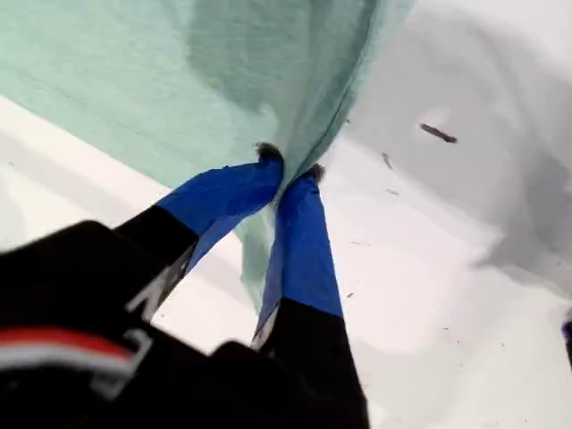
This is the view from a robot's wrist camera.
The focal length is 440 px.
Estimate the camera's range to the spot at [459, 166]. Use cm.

20.7 cm

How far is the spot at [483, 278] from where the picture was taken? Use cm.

24.1 cm

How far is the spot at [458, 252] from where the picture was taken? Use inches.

9.3 in

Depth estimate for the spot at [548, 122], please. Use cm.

18.2 cm

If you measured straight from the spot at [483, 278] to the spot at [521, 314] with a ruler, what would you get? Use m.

0.031 m

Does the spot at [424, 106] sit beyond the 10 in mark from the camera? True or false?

false

